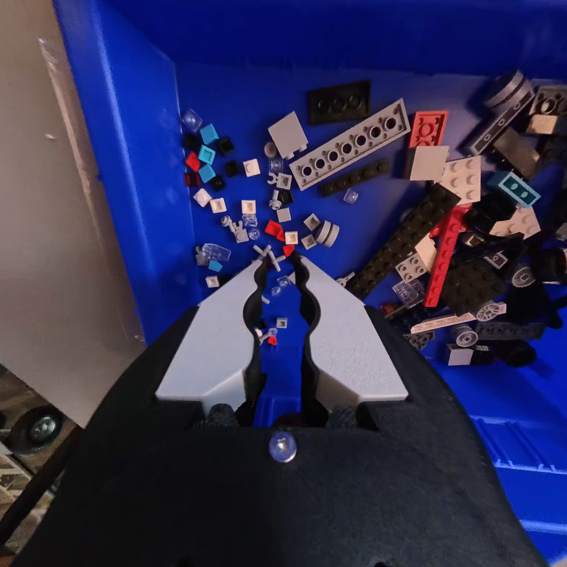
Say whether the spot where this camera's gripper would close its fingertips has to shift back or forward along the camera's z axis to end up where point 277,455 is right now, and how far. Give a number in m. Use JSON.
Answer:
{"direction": "back", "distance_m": 0.100}

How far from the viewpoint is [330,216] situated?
153 millimetres

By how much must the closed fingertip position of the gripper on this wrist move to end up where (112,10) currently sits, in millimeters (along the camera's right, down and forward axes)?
(-61, -85, -66)

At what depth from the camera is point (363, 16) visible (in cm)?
8.4

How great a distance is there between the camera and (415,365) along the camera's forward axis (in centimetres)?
7.3

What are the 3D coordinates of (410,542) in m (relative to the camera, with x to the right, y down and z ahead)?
(0.021, 0.043, 0.039)

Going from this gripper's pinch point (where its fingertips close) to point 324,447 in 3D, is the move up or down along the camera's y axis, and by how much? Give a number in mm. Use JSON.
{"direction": "down", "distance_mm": 50}

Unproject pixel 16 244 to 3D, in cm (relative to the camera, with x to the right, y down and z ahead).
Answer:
(-20.1, -2.9, 17.9)

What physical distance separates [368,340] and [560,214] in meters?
0.143

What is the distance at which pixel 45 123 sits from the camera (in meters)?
0.143

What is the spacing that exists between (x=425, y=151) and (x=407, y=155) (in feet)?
0.035

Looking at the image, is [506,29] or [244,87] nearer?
[506,29]

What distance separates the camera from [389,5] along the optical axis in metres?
0.078

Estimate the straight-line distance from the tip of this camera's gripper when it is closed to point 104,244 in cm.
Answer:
13.5

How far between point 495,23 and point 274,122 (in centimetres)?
9.3

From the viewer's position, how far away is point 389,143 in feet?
0.442

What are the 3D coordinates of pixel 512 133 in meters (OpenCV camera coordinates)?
(0.117, -0.077, 0.122)

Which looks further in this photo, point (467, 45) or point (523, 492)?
point (523, 492)

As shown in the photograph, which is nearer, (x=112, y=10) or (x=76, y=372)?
(x=112, y=10)

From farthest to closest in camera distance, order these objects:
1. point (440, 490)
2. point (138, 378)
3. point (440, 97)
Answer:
1. point (440, 97)
2. point (138, 378)
3. point (440, 490)

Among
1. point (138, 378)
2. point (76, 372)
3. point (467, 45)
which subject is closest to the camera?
point (138, 378)

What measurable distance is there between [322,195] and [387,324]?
0.089m

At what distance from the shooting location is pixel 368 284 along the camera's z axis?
16.4cm

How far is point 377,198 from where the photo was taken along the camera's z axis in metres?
0.147

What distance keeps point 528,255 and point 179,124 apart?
8.99 inches

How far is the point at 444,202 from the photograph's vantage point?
0.129 metres

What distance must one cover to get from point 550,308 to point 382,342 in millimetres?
164
